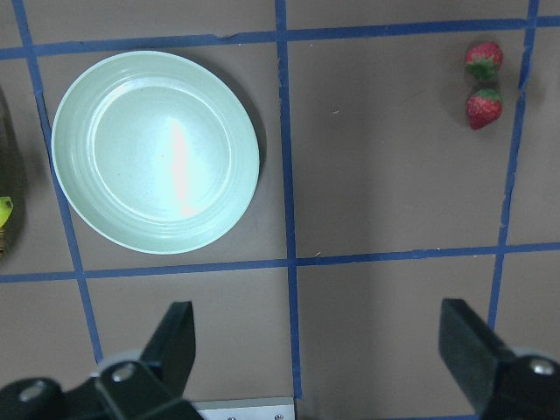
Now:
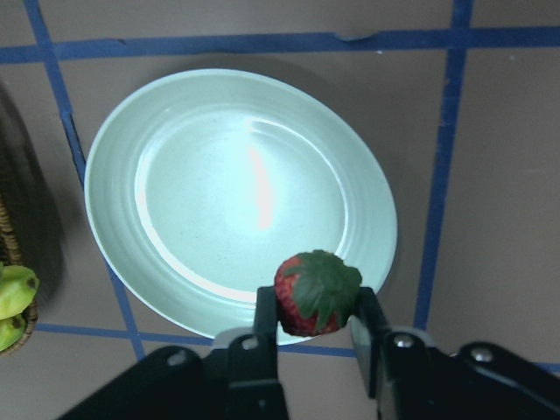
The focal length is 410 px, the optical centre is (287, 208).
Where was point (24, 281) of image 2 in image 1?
[3, 202]
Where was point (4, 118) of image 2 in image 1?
out of view
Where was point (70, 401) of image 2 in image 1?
[18, 359]
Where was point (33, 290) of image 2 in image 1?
[10, 209]
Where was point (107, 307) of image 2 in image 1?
[58, 251]
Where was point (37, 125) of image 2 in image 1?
[16, 102]
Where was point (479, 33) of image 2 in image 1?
[292, 33]
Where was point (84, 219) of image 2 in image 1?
[45, 172]
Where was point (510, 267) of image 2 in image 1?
[341, 181]
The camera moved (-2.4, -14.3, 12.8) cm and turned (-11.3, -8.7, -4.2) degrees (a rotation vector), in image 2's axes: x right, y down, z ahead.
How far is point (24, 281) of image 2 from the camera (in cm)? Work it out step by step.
In image 1: (3, 202)
Lens distortion: small
Corrected for the turn = (3, 202) rotated by (11.3, 8.7, 4.2) degrees = (85, 106)
Shift in y = 106 - 281 = -175 px
Pixels from centre = 106 - 208 = -102 px
Depth = (focal length * move down - pixels from centre * move ahead) / shift = (410 * (-14.3) - (-102) * 12.8) / (-175) = (-5863 - (-1305.6)) / (-175) = -4557.4 / (-175) = 26.0 cm
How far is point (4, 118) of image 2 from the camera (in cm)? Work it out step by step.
In image 1: out of view, so can't triangulate
Depth ~ 27.1 cm
